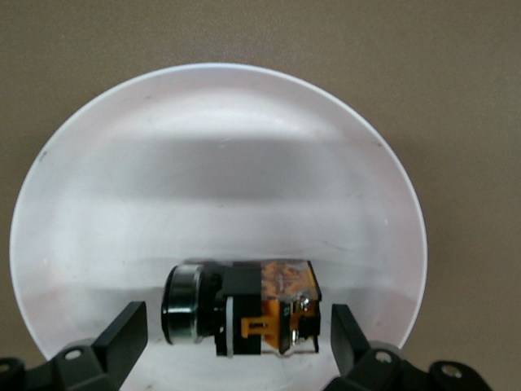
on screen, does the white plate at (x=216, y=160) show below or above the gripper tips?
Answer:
above
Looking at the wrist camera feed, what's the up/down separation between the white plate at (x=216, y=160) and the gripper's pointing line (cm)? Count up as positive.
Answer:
7.8
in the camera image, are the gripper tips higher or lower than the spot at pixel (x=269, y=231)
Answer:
lower
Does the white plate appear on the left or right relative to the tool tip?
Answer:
left
